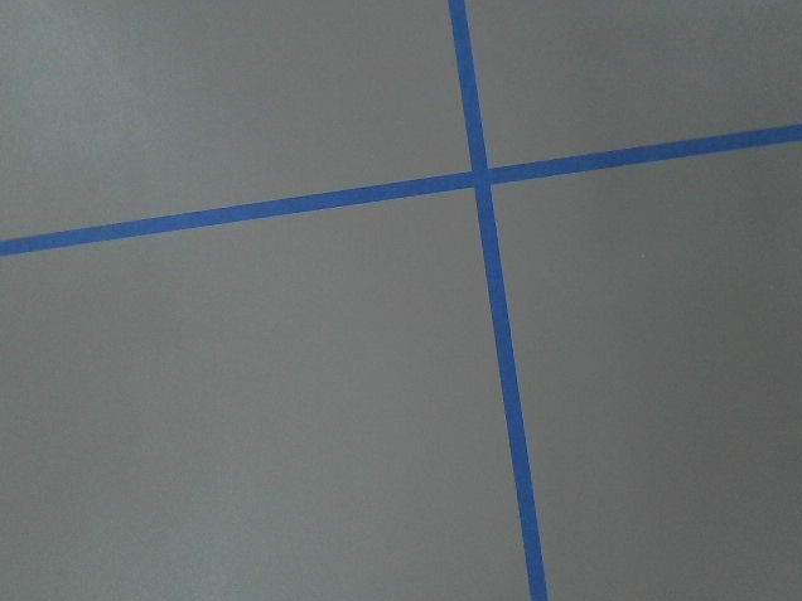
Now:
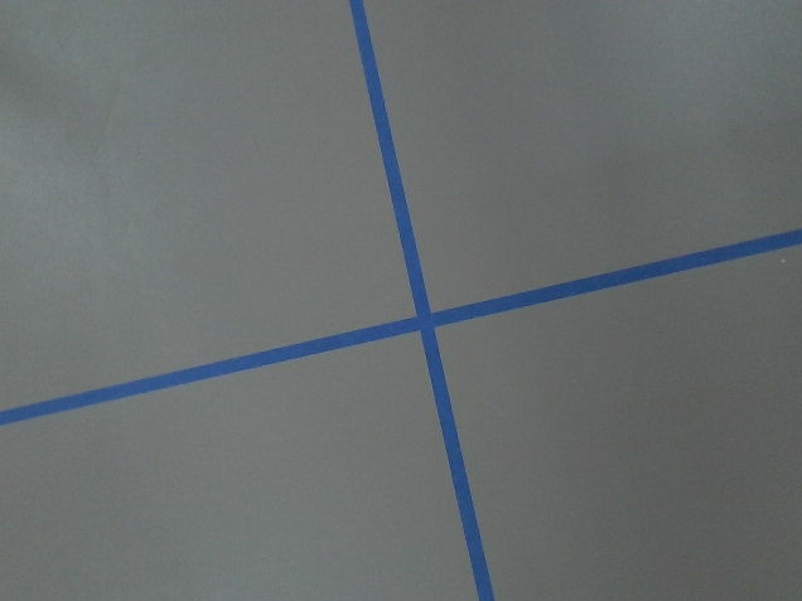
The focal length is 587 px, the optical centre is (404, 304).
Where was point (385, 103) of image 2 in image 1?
out of view
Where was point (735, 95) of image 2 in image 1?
out of view
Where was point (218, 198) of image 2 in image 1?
out of view
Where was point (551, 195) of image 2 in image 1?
out of view
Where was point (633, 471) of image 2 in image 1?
[735, 197]
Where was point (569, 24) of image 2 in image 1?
out of view
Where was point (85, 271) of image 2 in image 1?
out of view
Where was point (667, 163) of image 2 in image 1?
out of view
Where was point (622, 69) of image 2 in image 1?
out of view
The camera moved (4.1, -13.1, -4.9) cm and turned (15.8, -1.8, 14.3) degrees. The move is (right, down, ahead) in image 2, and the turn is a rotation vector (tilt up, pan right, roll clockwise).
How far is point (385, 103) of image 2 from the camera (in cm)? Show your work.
Same point in image 1: out of view, so can't triangulate
Depth ≈ 45.3 cm
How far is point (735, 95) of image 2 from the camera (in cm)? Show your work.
Same point in image 1: out of view, so can't triangulate
Depth ≈ 43.8 cm
